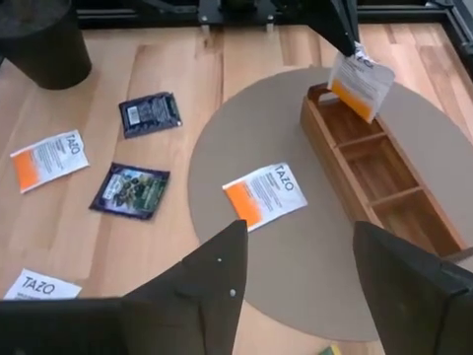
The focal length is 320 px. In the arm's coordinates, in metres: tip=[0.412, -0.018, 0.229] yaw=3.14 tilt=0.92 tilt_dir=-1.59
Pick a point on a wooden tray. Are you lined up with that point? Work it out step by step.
Wooden tray: pixel (389, 176)
Spot straight below the gripper: (279, 328)
Error right in the picture: about 0.136 m
Error up in the picture: about 0.171 m
Picture right, in the arm's axes = (cos(yaw), sin(yaw)) = (cos(3.14), sin(3.14)) = (-1.000, 0.002)
Picture up, in the arm's axes = (-sin(yaw), cos(yaw)) = (-0.002, -1.000)
Move = error right * picture right + error up * picture up = 0.136 * (-1.000, 0.002) + 0.171 * (-0.002, -1.000) = (-0.136, -0.171) m
New position = tip + move = (0.412, -0.018) + (-0.136, -0.171) = (0.276, -0.189) m
Distance to move = sqrt((-0.136)^2 + (-0.171)^2) = 0.218 m
Lined up (within 0.02 m)? 0.218 >= 0.02, so no
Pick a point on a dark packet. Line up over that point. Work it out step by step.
Dark packet: pixel (129, 196)
Spot straight below the gripper: (279, 328)
Error right in the picture: about -0.175 m
Error up in the picture: about 0.140 m
Picture right, in the arm's axes = (cos(yaw), sin(yaw)) = (cos(3.14), sin(3.14)) = (-1.000, 0.002)
Picture up, in the arm's axes = (-sin(yaw), cos(yaw)) = (-0.002, -1.000)
Move = error right * picture right + error up * picture up = -0.175 * (-1.000, 0.002) + 0.140 * (-0.002, -1.000) = (0.175, -0.140) m
New position = tip + move = (0.412, -0.018) + (0.175, -0.140) = (0.587, -0.158) m
Distance to move = sqrt(0.175^2 + (-0.140)^2) = 0.224 m
Already lined up (within 0.02 m)? 0.224 >= 0.02, so no
